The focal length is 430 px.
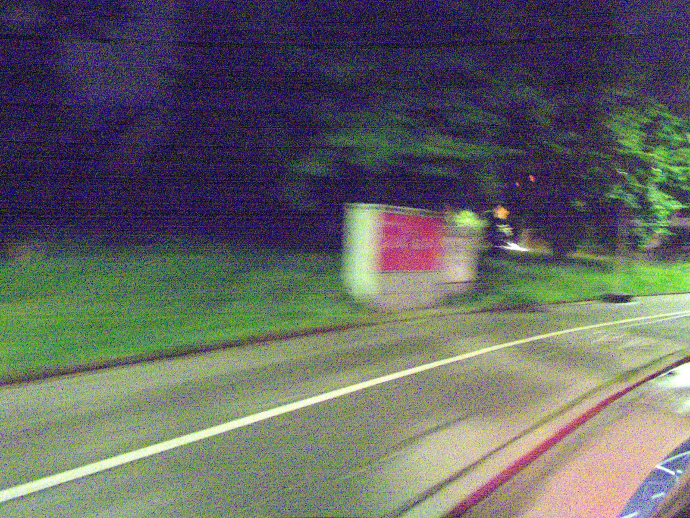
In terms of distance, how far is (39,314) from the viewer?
4.66 meters

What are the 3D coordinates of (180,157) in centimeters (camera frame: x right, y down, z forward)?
(-704, -416, 1788)

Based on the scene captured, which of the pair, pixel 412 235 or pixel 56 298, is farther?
pixel 412 235

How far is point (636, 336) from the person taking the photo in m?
7.18

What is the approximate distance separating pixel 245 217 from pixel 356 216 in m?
14.2

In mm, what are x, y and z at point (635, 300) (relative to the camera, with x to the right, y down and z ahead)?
(7882, 1070, 12034)

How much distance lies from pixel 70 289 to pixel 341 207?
1915 centimetres

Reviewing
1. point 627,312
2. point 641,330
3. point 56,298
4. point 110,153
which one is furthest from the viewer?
point 110,153

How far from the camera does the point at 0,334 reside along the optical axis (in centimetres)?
415

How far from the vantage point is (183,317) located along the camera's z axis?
5.49 meters

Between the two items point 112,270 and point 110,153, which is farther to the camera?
point 110,153

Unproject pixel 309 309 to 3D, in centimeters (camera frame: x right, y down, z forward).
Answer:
(-56, 77, 674)

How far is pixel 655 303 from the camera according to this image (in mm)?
11370

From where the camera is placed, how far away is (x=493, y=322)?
7.78 meters

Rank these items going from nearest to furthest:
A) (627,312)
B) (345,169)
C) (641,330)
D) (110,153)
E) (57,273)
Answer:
(57,273)
(641,330)
(627,312)
(345,169)
(110,153)

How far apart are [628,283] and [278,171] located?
1149 cm

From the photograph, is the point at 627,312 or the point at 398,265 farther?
the point at 627,312

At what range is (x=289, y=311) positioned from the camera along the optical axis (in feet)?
21.0

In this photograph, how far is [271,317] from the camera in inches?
243

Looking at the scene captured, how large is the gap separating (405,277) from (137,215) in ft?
34.6

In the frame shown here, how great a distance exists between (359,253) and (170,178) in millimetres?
11161

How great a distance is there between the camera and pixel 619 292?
11.9 metres

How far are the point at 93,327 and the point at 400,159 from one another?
4.89 meters
